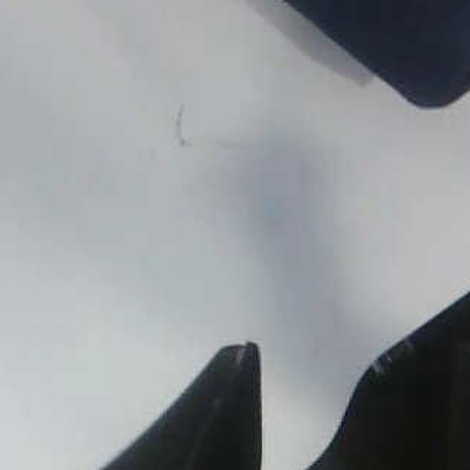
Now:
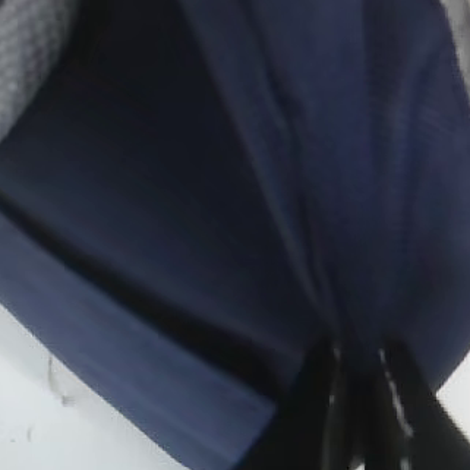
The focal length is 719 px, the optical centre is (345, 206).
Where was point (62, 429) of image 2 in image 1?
[170, 161]
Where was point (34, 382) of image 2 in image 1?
[160, 122]
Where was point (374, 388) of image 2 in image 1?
on the gripper
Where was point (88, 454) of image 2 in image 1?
[183, 184]
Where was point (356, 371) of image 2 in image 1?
on the gripper
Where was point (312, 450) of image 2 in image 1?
on the gripper
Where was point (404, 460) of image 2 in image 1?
on the gripper
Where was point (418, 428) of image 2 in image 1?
on the gripper
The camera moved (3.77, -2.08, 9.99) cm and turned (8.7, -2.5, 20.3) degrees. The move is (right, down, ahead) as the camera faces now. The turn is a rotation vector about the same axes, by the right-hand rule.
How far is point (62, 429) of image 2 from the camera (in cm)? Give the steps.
Same point in image 1: (170, 161)
Lens distortion: small
With the camera's turn undone = (170, 161) rotated by (-8.7, 2.5, -20.3) degrees = (215, 326)
Parallax in x = 215 - 62 = 153 px
Pixels from centre = 215 - 345 = -130 px
Depth = (focal length × move right - pixels from centre × move ahead) / parallax = (719 × 3.77 - (-130) × 9.99) / 153 = (2710.63 - (-1298.7)) / 153 = 4009.33 / 153 = 26.2 cm
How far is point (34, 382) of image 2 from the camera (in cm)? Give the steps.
Same point in image 1: (160, 122)
Lens distortion: small
With the camera's turn undone = (160, 122) rotated by (-8.7, 2.5, -20.3) degrees = (194, 293)
Parallax in x = 194 - 34 = 160 px
Pixels from centre = 194 - 345 = -151 px
Depth = (focal length × move right - pixels from centre × move ahead) / parallax = (719 × 3.77 - (-151) × 9.99) / 160 = (2710.63 - (-1508.49)) / 160 = 4219.12 / 160 = 26.4 cm
